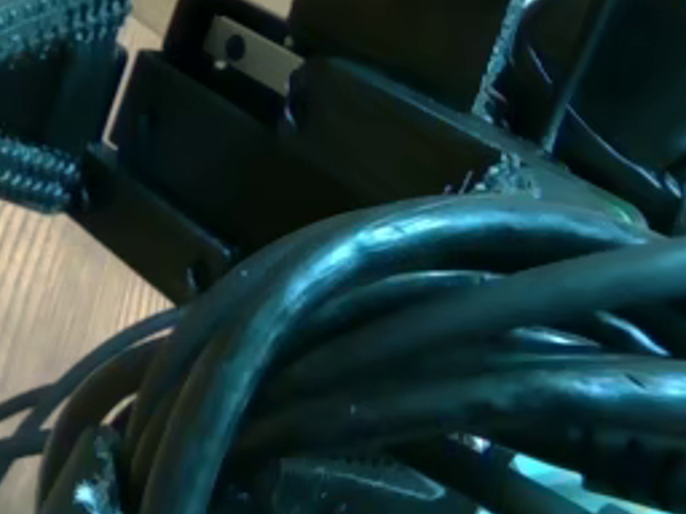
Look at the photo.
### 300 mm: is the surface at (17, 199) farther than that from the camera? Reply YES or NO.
NO

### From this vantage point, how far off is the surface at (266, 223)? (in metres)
0.196 m

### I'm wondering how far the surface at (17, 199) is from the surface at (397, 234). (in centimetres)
13.3 cm

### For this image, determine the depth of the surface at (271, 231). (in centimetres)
19.6 cm

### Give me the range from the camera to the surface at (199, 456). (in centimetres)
7.9 cm

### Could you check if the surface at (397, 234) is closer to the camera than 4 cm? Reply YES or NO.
NO

